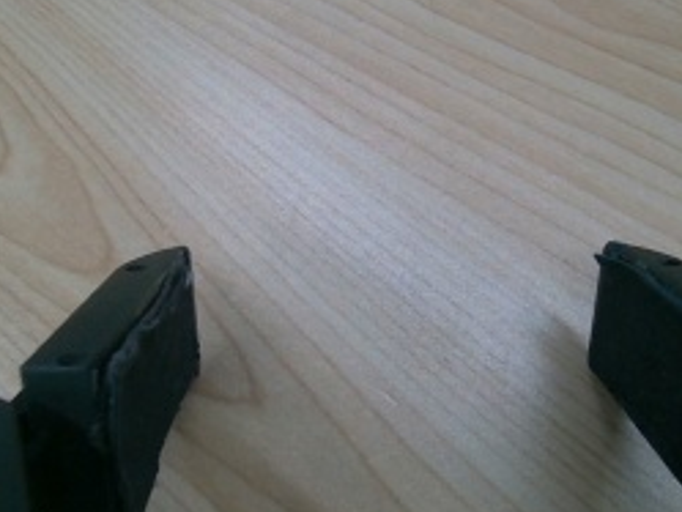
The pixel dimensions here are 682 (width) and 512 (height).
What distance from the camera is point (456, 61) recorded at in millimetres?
142

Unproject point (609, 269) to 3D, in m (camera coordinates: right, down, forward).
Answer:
(0.039, 0.002, 0.086)

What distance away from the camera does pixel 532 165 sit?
12.7 centimetres

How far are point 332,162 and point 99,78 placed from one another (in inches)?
2.40

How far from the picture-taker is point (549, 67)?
0.141 metres

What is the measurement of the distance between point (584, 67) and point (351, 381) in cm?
9.5

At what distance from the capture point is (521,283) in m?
0.114

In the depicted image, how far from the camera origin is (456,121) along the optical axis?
133 millimetres

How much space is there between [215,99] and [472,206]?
0.208 feet

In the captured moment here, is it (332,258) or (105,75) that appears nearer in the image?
(332,258)

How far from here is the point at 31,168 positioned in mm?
127

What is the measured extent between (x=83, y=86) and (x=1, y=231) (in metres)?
0.040

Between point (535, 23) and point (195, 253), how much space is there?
10.2 centimetres

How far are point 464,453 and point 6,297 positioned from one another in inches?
3.48

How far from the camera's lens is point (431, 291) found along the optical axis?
4.45 inches

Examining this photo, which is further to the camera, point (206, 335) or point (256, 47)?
point (256, 47)

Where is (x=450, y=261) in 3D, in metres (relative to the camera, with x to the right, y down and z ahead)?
(0.021, 0.001, 0.116)

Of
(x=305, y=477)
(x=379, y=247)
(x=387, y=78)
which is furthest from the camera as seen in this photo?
(x=387, y=78)

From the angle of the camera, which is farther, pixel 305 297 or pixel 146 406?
pixel 305 297

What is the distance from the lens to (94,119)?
0.134 metres

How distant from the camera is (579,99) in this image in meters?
0.136

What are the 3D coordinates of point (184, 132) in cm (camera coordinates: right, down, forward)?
(-3.5, -2.7, 13.2)

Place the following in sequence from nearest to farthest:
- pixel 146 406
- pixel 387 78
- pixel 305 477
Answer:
pixel 146 406 → pixel 305 477 → pixel 387 78
